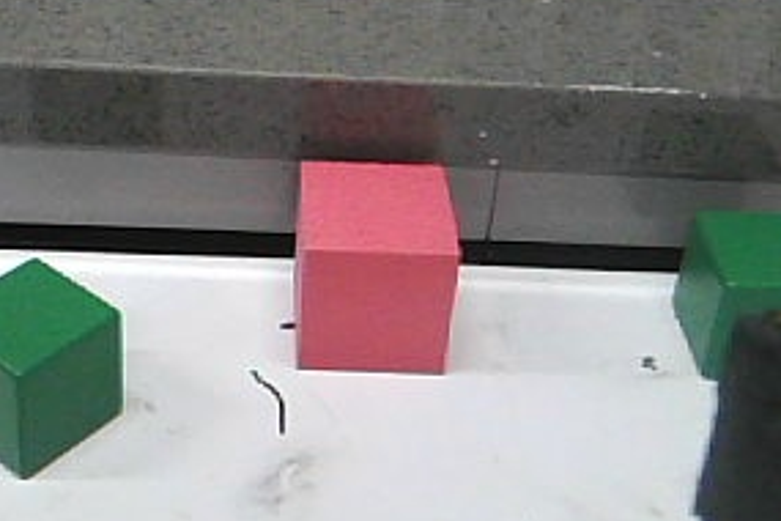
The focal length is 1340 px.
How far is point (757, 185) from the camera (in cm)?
57.1
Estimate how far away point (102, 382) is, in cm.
49.2
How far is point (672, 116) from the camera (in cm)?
55.3
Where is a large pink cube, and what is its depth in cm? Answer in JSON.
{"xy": [376, 231], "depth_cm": 51.5}
